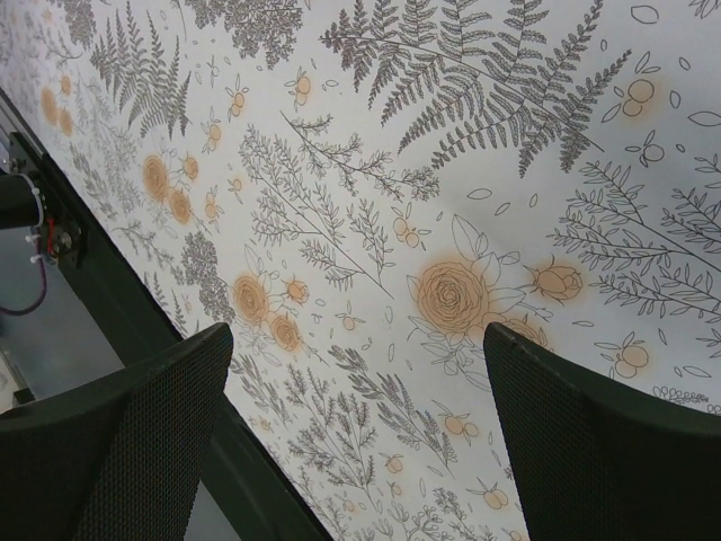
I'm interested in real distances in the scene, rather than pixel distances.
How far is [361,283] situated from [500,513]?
156mm

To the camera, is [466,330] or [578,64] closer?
[578,64]

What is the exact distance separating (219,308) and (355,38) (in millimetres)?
237

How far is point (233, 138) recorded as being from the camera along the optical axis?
314 mm

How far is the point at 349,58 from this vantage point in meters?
0.243

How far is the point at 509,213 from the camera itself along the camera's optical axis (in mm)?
210

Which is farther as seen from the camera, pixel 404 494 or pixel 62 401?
pixel 404 494

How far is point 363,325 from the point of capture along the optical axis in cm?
28.2

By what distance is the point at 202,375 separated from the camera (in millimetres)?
120

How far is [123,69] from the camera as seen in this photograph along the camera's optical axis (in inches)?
14.92

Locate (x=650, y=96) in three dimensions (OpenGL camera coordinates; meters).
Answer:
(0.111, 0.068, -0.167)

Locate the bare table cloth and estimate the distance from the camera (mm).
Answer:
(352, 339), 290 mm

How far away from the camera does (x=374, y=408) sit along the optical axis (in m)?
0.293

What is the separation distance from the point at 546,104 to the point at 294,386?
0.253 m

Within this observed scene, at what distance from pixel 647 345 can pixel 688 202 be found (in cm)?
6.1

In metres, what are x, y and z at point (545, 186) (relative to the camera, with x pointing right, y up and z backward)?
(0.083, 0.040, -0.198)

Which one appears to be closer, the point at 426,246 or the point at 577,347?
the point at 577,347

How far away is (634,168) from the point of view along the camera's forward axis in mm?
176
